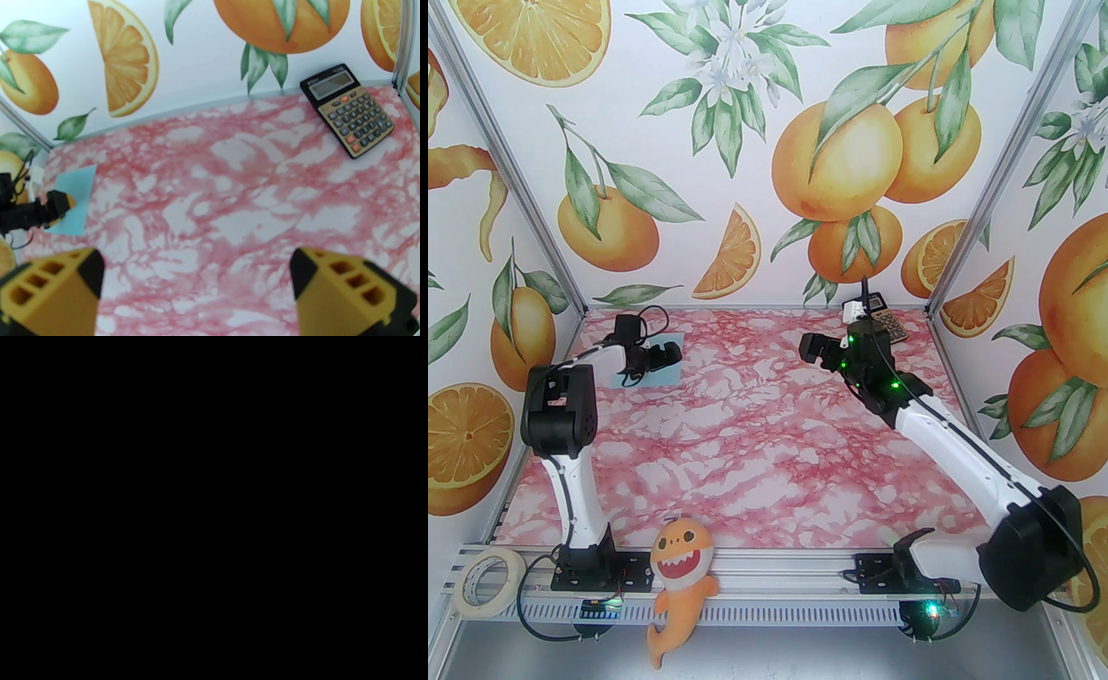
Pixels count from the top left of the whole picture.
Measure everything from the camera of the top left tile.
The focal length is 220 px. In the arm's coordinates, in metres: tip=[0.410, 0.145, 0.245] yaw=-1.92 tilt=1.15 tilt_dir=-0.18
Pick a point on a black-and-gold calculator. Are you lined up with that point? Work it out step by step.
Black-and-gold calculator: at (349, 109)
Where the gripper would land if lowered vertically: (257, 286)
Gap right in the image ≈ 0.231 m
Gap up in the image ≈ 0.260 m
Image right, in the arm's axes = (cos(yaw), sin(yaw)) = (cos(-1.92), sin(-1.92)) = (-0.342, -0.940)
Image up, in the arm's axes = (-sin(yaw), cos(yaw)) = (0.940, -0.342)
Move = gap right · image right + gap up · image up = 0.231 · (-0.342, -0.940) + 0.260 · (0.940, -0.342) = (0.165, -0.306) m
Target = tip + move = (0.410, 0.145) + (0.165, -0.306) = (0.575, -0.161) m
Distance to move = √(0.165² + (-0.306)²) = 0.348 m
Lined up (within 0.02 m)? 0.348 ≥ 0.02, so no
